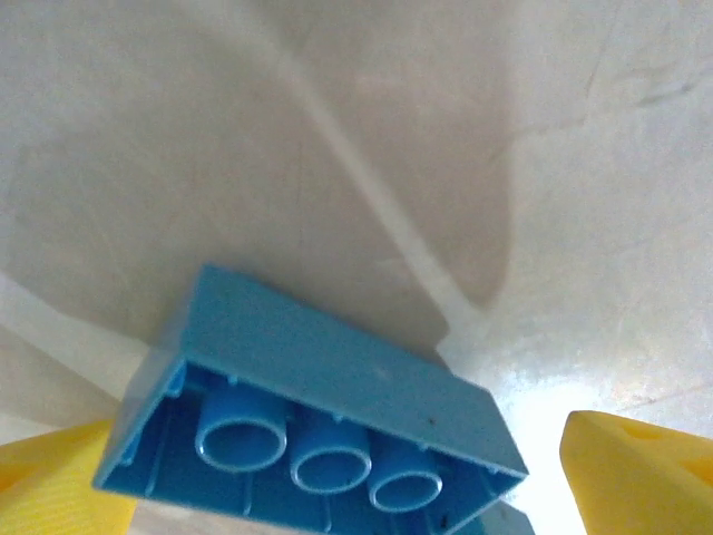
Q: left/right + up/down from the gripper's centerline to the blue lego located at (323, 390)
Use a full sentence.
A: The planar move that aligns the end effector with the blue lego located at (323, 390) is 0.5 cm left and 2.7 cm up.
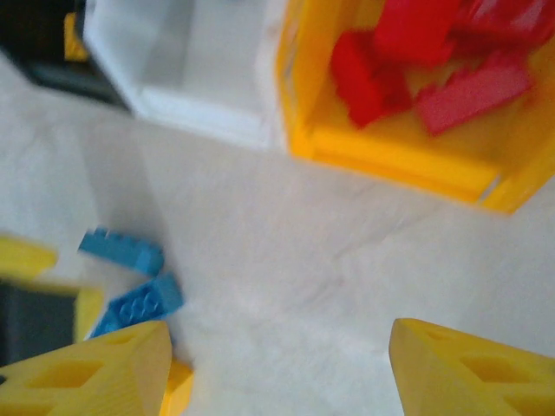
Q: left/right + up/down from the gripper's centerline to the black bin located at (43, 70)
Use a full sentence.
A: The planar move that aligns the end effector with the black bin located at (43, 70) is 18.1 cm left and 5.3 cm up.
